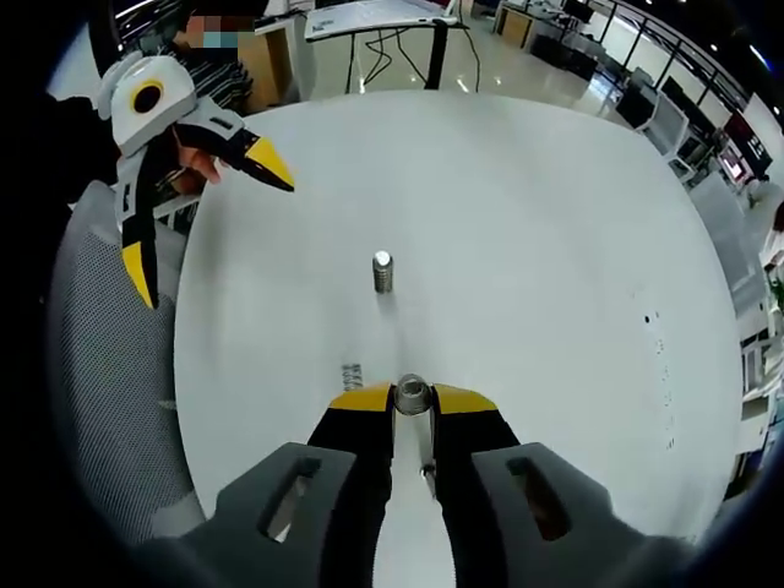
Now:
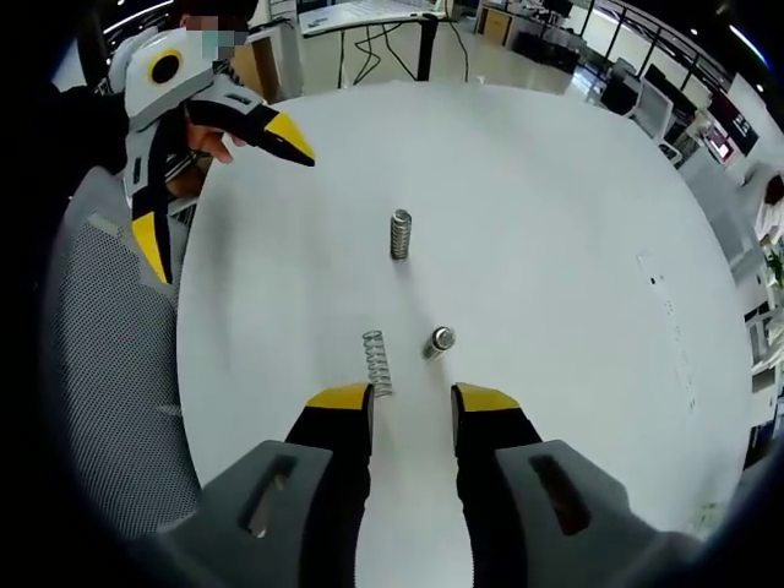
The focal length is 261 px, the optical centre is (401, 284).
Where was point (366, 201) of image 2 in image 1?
[357, 222]
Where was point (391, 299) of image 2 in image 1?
[372, 330]
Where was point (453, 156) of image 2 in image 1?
[453, 173]
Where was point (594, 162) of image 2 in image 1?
[604, 181]
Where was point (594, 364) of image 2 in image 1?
[577, 404]
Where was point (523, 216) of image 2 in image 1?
[521, 243]
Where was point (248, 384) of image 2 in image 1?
[235, 399]
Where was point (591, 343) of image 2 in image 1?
[576, 383]
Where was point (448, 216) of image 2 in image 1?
[440, 242]
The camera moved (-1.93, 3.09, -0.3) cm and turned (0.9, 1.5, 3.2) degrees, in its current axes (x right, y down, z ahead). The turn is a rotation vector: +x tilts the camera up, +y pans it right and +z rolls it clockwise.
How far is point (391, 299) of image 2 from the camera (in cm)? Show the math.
Match in image 1: (372, 330)
Lens distortion: small
Without the rotation = (372, 330) rotated by (-0.9, -1.5, -3.2) degrees = (368, 336)
Parallax in y = 336 - 299 = 37 px
Pixels from centre = 336 - 284 = 52 px
Depth = (focal length · move down - pixels from centre · move ahead) / parallax = (261 · 3.09 - 52 · (-0.3)) / 37 = (806.49 - (-15.6)) / 37 = 822.09 / 37 = 22.2 cm
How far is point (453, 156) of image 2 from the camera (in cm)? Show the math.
Match in image 1: (453, 173)
Lens distortion: too large to triangulate
Depth by eye ≈ 31.2 cm
